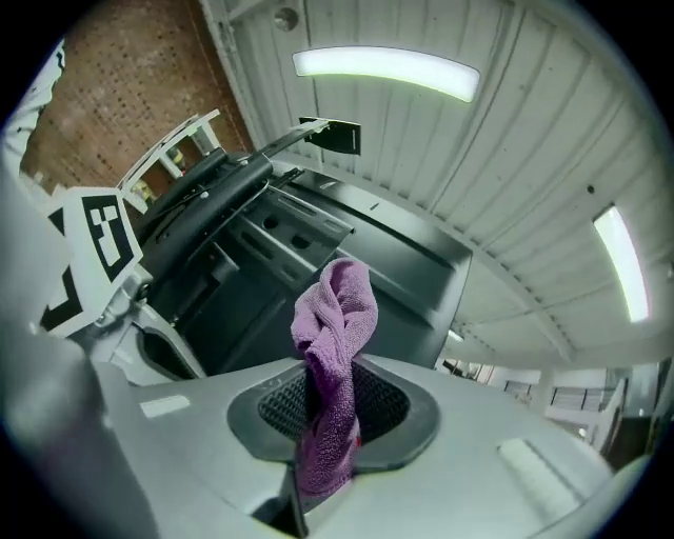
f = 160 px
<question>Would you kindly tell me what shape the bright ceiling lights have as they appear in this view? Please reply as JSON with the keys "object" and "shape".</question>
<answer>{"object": "ceiling lights", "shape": "long, narrow strips"}</answer>
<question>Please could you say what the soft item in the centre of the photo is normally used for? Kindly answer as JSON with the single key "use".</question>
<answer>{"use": "wiping, cleaning or drying things"}</answer>
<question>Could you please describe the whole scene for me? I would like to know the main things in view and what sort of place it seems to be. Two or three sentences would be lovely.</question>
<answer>This is a wide fisheye view of an indoor space, with a pale ribbed ceiling, bright lights and a patch of brown brick-like surface at the upper left. A purple piece of fabric is in the middle, at the gripper in the foreground, with a large dark panel-like structure behind it. A black-and-white patterned marker is visible on the left.</answer>
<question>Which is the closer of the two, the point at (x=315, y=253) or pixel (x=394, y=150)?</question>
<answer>the point at (x=315, y=253)</answer>
